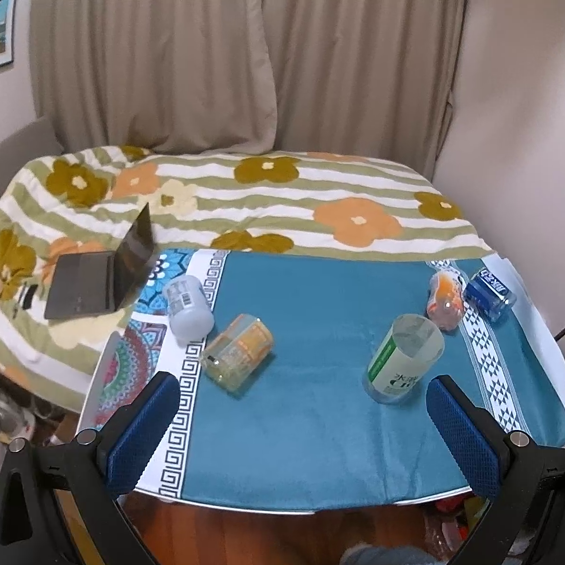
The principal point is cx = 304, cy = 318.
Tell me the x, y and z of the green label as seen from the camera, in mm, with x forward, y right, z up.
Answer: 309, 84, -74
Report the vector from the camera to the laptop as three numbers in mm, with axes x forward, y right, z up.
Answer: 698, -580, 43
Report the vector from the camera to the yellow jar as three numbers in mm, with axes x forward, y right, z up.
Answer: 316, -74, -69
